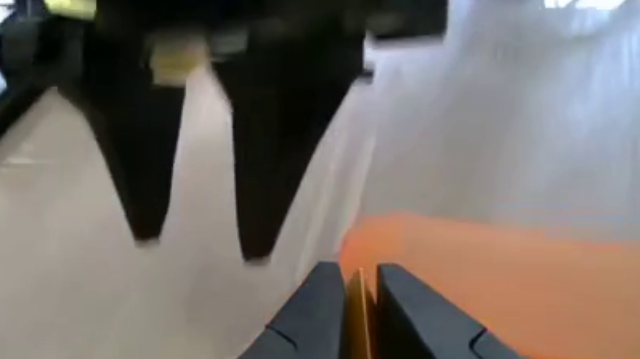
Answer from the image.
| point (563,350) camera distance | 20.2 centimeters |
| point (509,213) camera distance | 27.6 centimeters |
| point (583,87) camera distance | 33.6 centimeters |
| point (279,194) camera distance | 18.0 centimeters |
